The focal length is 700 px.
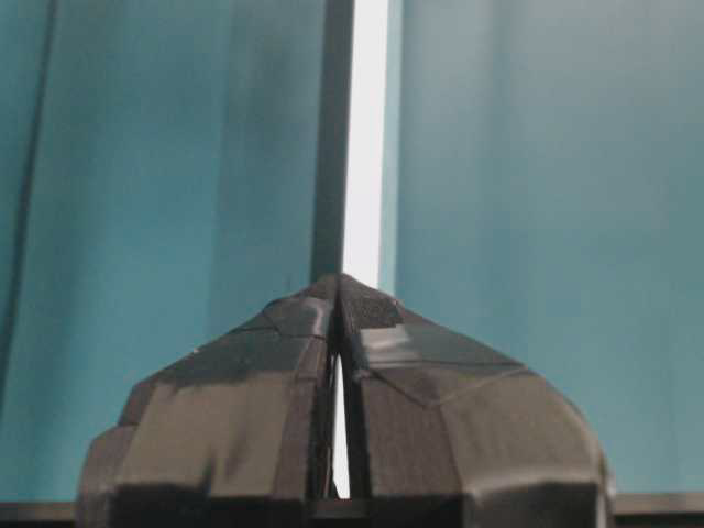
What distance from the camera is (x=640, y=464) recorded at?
13.46 inches

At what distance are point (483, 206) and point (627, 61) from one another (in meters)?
0.12

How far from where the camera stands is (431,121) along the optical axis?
0.38m

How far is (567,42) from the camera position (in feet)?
1.27

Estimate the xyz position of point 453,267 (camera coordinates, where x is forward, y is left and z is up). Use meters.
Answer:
(0.366, -0.060, -0.004)

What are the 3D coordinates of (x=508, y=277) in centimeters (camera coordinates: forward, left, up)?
(36.6, -8.9, -1.0)

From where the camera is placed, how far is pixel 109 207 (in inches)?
14.38

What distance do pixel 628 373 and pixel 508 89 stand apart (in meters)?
0.16

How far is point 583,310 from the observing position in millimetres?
362

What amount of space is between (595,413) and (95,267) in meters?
0.27

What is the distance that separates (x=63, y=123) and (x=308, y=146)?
13.2 cm

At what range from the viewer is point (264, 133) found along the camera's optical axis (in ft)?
1.23

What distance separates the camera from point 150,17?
1.266 feet

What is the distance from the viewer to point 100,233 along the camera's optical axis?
1.186 ft

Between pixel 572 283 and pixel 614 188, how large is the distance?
5.7cm

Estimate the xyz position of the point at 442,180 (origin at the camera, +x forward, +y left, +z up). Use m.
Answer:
(0.374, -0.055, 0.042)

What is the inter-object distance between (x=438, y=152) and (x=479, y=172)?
0.080 feet

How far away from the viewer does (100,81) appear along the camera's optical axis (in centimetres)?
37.8
